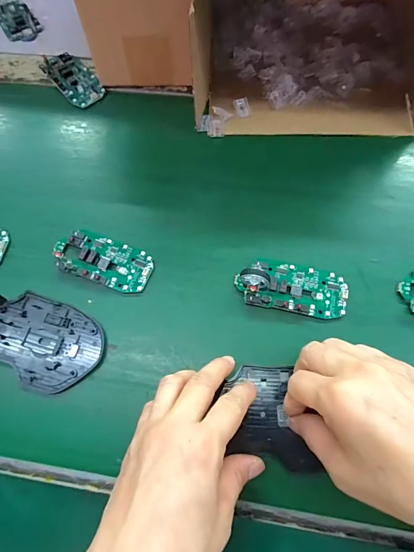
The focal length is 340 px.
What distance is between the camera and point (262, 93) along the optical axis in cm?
38.6

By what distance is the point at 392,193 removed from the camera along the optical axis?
0.342 metres

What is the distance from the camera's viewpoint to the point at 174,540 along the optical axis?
16.4 centimetres

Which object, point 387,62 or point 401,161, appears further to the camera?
point 387,62

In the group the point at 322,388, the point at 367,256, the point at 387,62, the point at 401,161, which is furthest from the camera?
the point at 387,62

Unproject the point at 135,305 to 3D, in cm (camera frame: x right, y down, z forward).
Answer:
(-6.6, 2.7, 30.9)

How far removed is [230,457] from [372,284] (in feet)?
0.638

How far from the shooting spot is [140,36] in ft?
1.147

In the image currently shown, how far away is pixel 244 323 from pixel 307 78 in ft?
0.971

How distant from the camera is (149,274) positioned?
0.318 m

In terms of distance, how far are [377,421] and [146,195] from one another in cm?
27.8

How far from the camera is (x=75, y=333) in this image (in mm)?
301

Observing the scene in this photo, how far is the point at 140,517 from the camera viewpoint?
17.1 centimetres

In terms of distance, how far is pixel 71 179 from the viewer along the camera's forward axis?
0.361m

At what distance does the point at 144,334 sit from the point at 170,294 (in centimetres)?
4.4

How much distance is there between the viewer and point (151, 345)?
0.971 ft

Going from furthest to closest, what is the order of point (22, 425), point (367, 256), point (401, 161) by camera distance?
point (401, 161) > point (367, 256) > point (22, 425)

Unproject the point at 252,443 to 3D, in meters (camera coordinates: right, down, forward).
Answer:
(0.035, 0.130, 0.261)

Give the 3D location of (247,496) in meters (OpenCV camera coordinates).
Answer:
(0.030, 0.165, 0.251)

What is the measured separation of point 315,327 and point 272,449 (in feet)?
0.352

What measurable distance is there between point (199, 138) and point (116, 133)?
0.095 m

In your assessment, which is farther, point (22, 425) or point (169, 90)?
point (169, 90)

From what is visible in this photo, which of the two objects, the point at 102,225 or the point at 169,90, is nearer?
the point at 102,225
